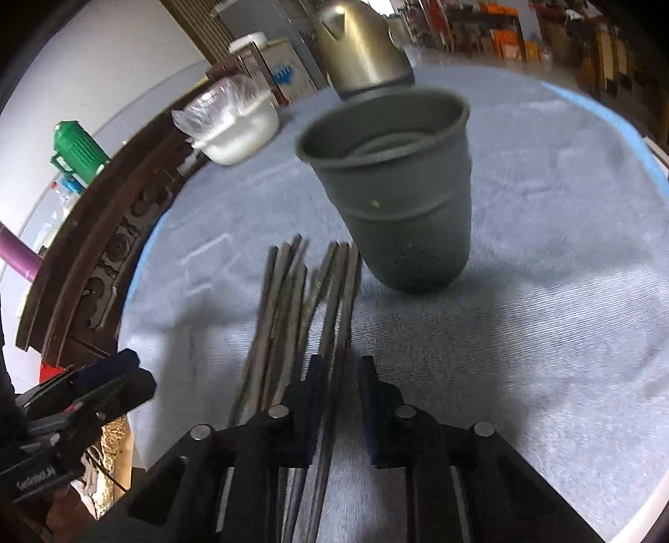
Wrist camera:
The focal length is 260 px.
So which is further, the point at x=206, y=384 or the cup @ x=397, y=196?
the point at x=206, y=384
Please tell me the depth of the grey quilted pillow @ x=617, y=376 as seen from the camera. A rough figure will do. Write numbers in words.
grey quilted pillow not found
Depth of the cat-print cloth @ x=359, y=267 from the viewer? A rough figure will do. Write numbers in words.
not in frame
